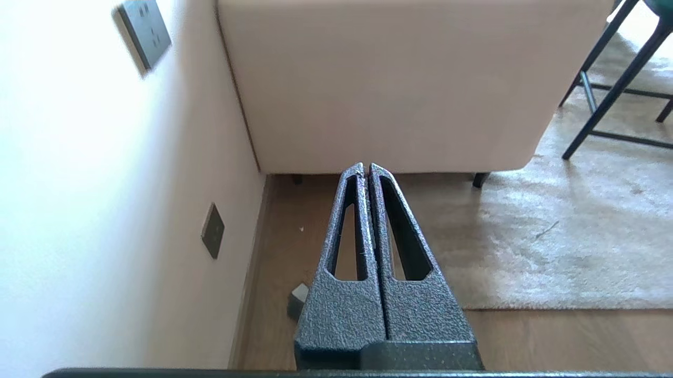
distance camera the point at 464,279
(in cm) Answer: About 99 cm.
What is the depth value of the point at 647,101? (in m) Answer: About 1.52 m.
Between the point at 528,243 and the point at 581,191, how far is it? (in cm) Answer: About 34 cm.
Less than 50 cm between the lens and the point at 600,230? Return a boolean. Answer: False
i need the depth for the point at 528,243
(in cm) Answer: About 107 cm.
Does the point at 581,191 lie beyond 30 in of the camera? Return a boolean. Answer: True
